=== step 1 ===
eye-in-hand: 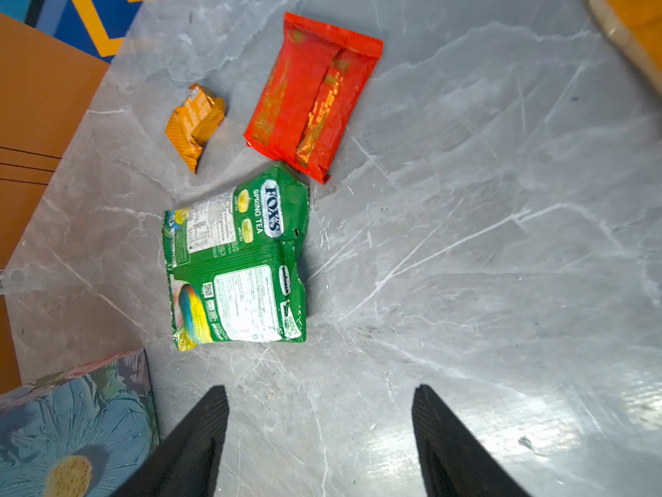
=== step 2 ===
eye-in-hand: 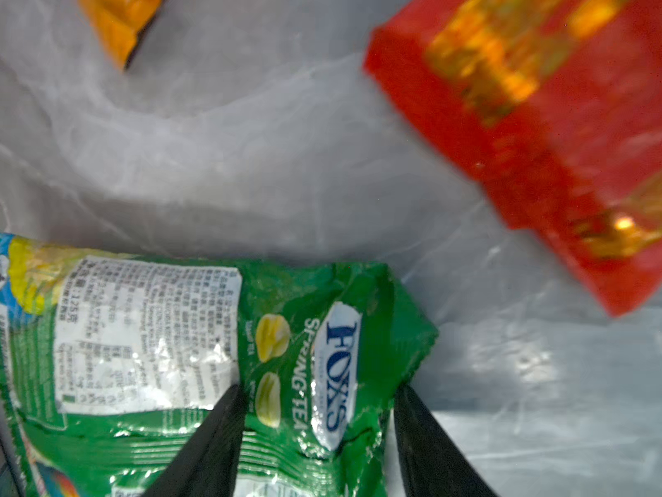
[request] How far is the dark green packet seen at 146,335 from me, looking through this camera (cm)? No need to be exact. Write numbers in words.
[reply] eight centimetres
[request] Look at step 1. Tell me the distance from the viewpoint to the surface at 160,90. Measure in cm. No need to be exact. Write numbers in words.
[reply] thirty-one centimetres
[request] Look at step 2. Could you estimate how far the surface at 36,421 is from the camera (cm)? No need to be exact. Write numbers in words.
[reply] nine centimetres
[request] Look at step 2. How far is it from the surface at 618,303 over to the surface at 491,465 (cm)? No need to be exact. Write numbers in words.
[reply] seven centimetres
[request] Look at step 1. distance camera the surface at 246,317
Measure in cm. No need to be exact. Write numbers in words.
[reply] twenty-two centimetres
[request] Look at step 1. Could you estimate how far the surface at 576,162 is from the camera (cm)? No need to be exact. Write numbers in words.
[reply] fifteen centimetres
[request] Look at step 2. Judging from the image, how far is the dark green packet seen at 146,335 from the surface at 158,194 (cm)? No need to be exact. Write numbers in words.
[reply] five centimetres
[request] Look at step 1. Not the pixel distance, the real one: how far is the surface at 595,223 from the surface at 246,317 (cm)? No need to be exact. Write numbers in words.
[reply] twenty-three centimetres
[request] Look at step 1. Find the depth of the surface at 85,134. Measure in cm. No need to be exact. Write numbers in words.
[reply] forty centimetres
